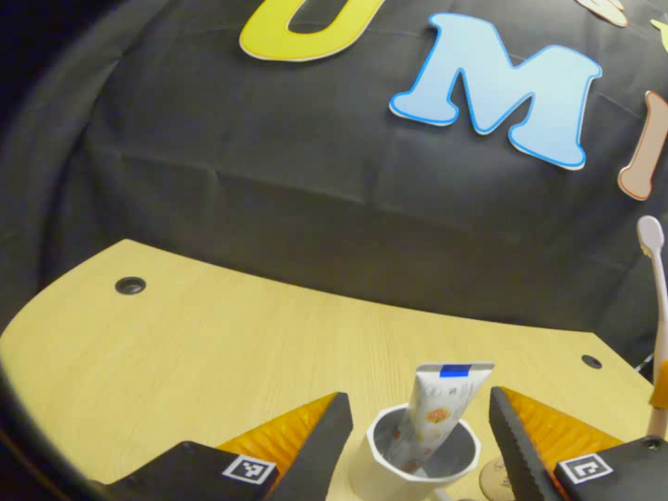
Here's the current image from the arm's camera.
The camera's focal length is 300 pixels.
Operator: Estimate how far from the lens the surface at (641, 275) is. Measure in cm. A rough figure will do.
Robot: 46 cm.
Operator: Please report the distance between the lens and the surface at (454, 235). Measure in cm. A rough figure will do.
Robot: 52 cm.
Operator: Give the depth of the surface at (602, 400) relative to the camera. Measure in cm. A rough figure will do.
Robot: 29 cm.
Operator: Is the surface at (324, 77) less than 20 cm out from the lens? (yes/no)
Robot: No.
